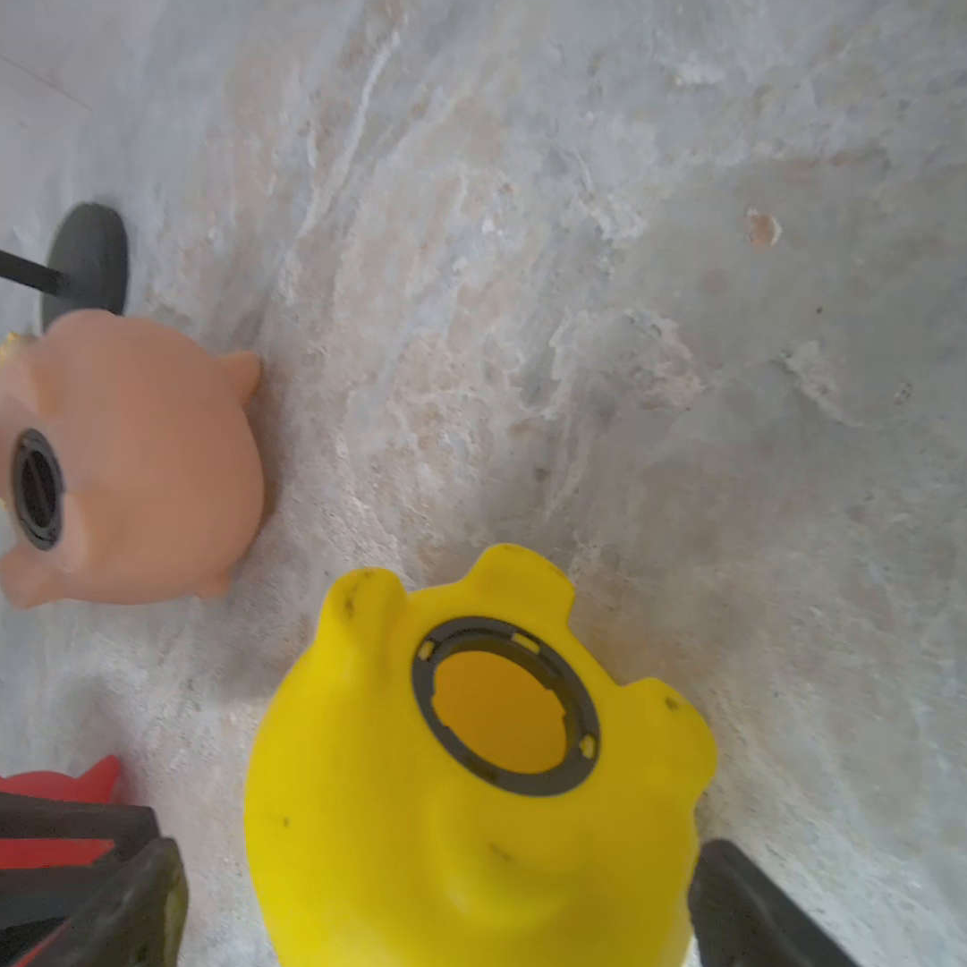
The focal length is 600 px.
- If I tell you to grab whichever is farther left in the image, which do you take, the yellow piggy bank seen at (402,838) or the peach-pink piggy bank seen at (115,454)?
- the peach-pink piggy bank
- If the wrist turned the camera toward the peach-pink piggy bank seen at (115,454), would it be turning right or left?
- left
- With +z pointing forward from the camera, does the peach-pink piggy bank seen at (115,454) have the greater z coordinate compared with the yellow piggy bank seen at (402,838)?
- yes
